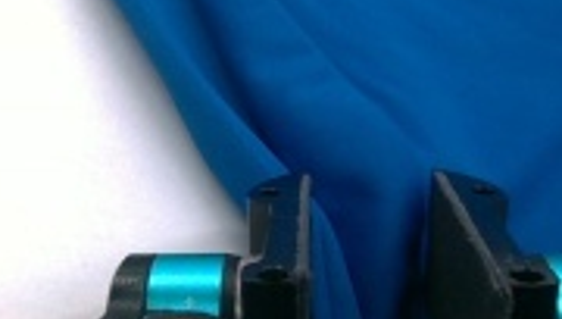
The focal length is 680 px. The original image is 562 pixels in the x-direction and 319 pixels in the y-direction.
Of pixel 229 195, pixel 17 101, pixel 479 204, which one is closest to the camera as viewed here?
pixel 479 204

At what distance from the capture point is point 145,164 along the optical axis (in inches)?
4.92

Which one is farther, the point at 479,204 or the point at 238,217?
the point at 238,217

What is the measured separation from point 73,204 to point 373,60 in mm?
60

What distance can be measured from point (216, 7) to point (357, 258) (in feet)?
0.186

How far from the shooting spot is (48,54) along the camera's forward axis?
0.456ft

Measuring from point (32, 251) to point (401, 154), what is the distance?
0.203ft

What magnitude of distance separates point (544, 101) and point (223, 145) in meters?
0.067

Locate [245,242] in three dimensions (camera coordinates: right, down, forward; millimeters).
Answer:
(-6, 14, 113)

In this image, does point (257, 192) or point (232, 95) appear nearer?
point (257, 192)

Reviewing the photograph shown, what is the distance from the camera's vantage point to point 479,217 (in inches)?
3.42

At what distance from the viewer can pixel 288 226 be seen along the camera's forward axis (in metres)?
0.085

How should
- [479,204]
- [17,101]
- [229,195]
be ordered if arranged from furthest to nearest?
1. [17,101]
2. [229,195]
3. [479,204]

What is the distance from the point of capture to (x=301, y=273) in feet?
0.241

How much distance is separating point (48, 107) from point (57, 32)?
20 mm

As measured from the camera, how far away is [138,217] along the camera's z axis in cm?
11.8

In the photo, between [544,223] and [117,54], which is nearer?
[544,223]

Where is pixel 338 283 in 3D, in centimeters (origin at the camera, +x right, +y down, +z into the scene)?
(0.9, 1.8, 9.8)

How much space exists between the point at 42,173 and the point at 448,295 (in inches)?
2.89

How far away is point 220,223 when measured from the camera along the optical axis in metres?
0.116

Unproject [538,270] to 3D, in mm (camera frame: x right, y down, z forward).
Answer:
(29, 12, 74)

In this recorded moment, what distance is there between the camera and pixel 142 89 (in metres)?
0.130

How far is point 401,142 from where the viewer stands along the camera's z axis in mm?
111
